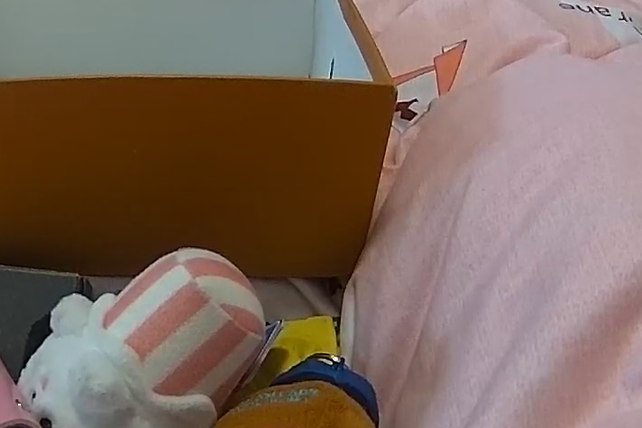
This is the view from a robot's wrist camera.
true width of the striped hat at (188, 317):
2.0 inches
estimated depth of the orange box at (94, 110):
11.5 inches
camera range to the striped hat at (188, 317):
9.6 inches
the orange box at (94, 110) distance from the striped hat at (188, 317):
4.5 inches
